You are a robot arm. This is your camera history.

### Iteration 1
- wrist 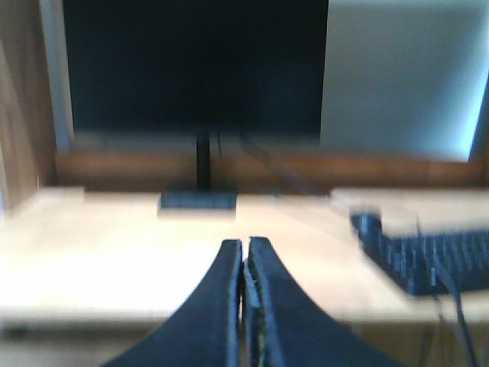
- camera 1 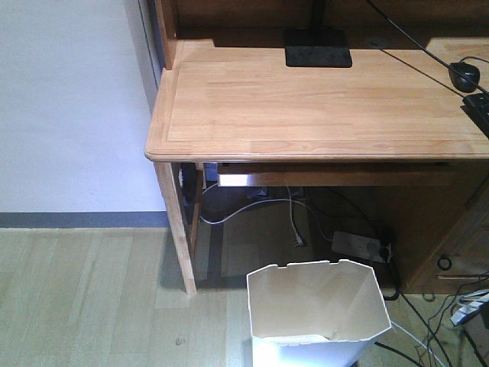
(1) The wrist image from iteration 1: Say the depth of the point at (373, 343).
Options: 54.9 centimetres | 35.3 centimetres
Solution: 54.9 centimetres

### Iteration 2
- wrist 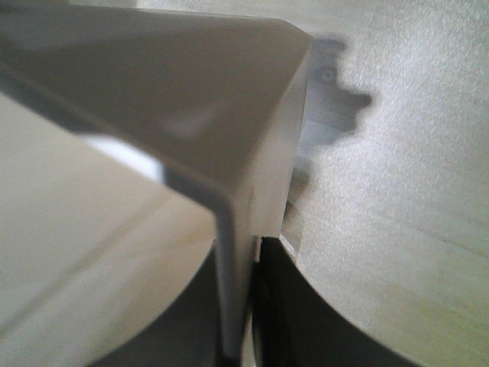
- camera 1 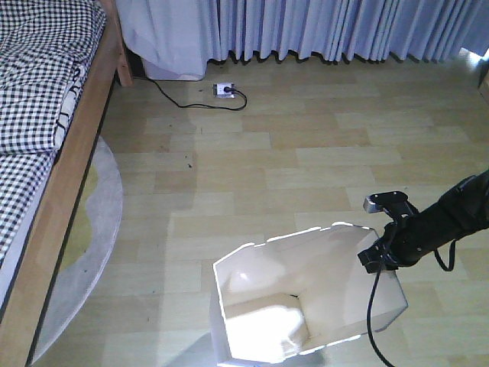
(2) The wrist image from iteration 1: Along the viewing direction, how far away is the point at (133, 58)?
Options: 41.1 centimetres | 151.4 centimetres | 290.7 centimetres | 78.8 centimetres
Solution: 78.8 centimetres
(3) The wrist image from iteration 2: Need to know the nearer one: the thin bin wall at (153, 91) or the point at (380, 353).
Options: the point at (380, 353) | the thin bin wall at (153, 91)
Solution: the point at (380, 353)
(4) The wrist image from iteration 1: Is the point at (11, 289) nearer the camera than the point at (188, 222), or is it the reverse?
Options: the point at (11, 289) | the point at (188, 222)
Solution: the point at (11, 289)
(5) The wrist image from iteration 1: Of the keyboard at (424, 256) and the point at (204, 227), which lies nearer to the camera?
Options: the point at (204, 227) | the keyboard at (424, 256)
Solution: the keyboard at (424, 256)
